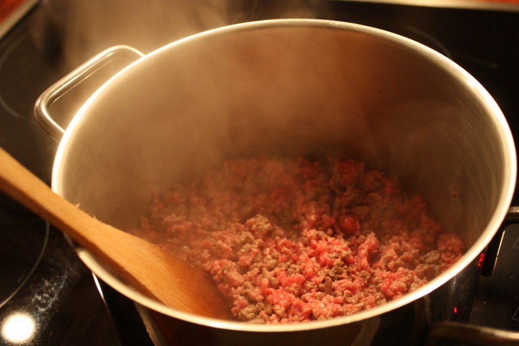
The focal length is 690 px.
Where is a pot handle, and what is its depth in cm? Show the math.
Position in the image: (76, 81)
Edges: (37, 120), (128, 46)
Apparent size = √((128 - 37)² + (120 - 46)²) = 117 px
Physical size ≈ 7.1 cm
Depth = focal length · physical size / apparent size = 690 · 7.1 / 117 = 41.9 cm
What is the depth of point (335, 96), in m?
0.480
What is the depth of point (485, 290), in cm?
42.5
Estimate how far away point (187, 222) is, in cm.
46.9
